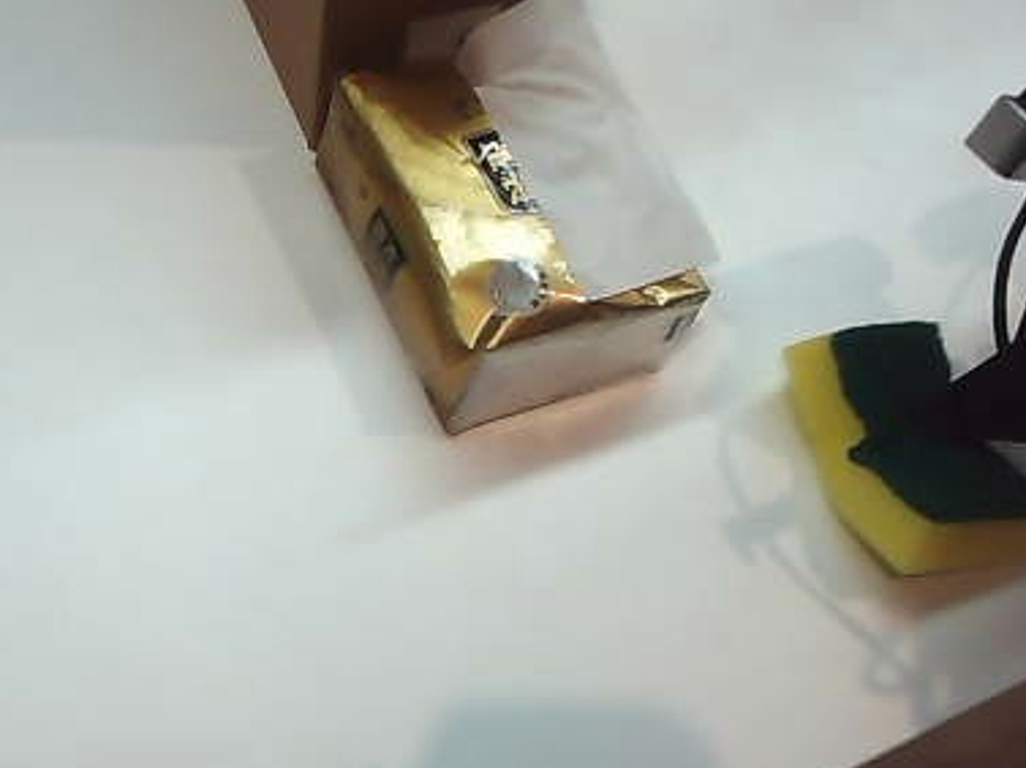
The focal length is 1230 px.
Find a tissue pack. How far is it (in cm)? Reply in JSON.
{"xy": [504, 336], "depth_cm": 43.1}
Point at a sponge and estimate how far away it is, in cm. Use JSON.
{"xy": [934, 505], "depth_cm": 45.9}
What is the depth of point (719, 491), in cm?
47.9
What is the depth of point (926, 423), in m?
0.48
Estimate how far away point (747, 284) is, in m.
0.53
